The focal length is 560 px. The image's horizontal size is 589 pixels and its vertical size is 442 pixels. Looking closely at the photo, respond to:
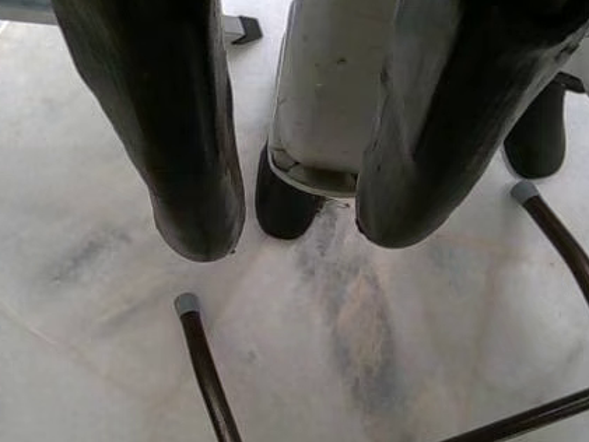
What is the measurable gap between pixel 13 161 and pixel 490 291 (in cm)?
56.1

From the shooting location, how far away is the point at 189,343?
57.4cm

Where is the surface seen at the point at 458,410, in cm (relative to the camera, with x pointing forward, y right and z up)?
(63.8, 19.2, -22.3)

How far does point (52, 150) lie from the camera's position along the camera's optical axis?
0.598m

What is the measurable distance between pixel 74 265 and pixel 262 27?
337mm

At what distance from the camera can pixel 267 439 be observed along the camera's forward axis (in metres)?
0.604

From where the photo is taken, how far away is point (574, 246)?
0.582 metres

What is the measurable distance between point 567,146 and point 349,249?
0.291 meters

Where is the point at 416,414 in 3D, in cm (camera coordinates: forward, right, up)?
(63.1, 14.1, -22.6)

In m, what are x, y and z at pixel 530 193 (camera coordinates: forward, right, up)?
(0.645, 0.271, 0.031)

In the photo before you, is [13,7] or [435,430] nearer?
[13,7]

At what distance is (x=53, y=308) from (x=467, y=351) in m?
0.477

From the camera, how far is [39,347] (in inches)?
23.10

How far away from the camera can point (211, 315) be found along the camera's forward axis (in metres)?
0.608

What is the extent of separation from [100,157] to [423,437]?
1.604 feet

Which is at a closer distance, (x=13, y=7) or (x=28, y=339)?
(x=13, y=7)

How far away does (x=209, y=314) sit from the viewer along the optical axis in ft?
1.994

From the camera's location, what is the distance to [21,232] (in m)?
0.591

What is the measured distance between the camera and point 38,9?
0.388 m

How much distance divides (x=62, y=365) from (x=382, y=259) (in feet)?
1.249
